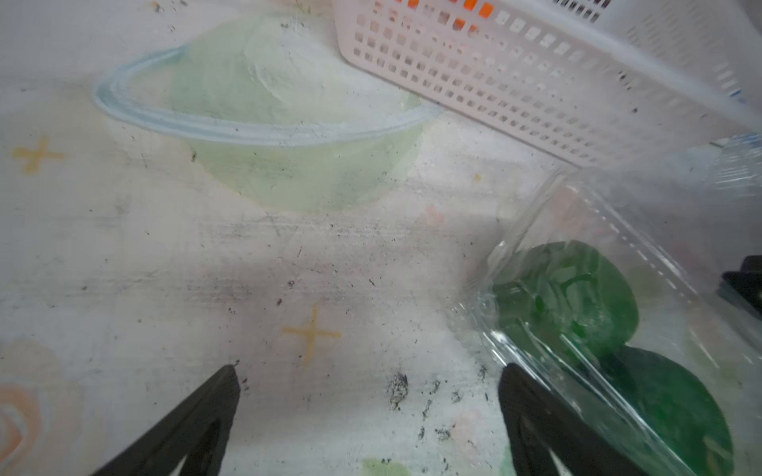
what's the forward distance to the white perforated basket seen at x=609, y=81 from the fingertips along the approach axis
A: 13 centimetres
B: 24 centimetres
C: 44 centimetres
A: 13 centimetres

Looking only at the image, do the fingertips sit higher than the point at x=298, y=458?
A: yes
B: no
A: yes

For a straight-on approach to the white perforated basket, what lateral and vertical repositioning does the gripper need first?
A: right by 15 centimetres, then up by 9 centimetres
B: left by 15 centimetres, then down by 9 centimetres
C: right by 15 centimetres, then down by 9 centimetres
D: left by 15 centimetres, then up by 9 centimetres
A: right by 15 centimetres, then up by 9 centimetres

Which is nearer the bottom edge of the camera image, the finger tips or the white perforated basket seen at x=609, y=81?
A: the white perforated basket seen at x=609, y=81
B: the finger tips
B: the finger tips

